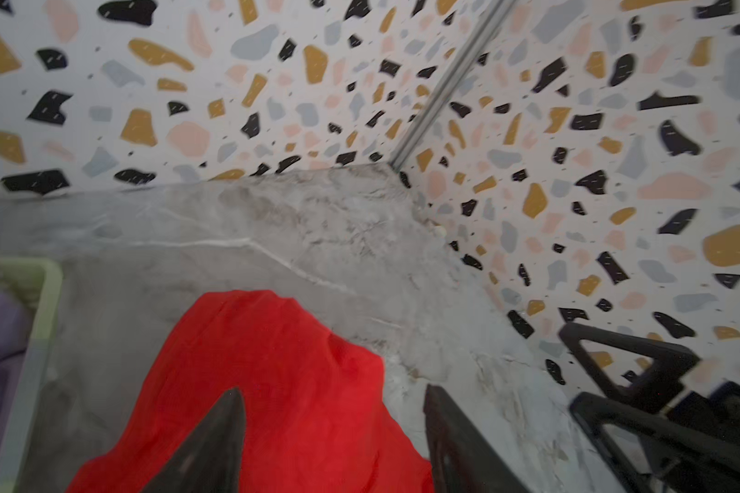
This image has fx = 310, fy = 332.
Query: Is the gripper to the left of the pale green basket at [43, 294] in the image? Return a boolean.
Result: false
Query: How far in front of the tool tip does the pale green basket at [43, 294] sit along the gripper's pointing direction, ignoring sideways offset? Tell me briefly.
Result: Around 0.178 m to go.
